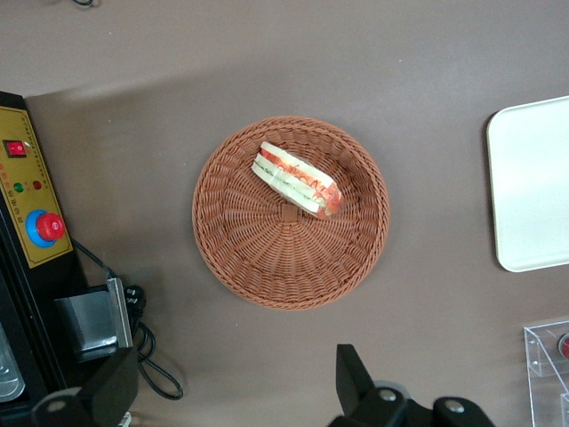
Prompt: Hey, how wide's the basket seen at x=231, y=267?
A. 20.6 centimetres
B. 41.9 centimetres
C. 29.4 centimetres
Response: C

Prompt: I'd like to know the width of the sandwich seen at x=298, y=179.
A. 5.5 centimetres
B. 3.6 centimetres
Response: A

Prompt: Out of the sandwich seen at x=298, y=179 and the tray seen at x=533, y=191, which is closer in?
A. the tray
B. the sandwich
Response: B

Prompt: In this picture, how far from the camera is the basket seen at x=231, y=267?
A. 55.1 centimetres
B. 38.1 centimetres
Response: A

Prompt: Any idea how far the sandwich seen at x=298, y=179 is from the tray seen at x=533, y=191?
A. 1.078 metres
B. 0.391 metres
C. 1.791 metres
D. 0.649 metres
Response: B

